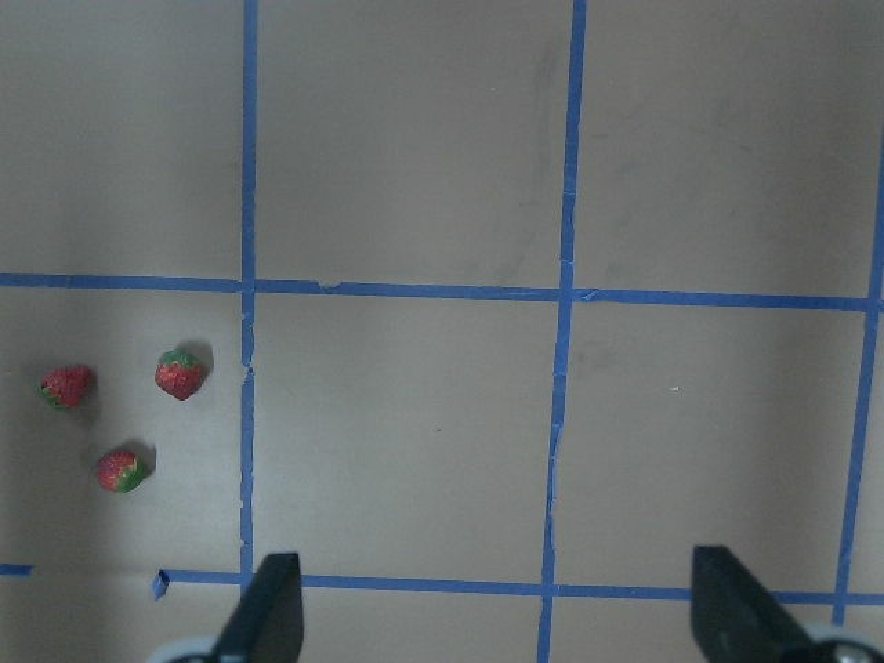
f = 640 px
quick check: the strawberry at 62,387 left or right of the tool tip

left

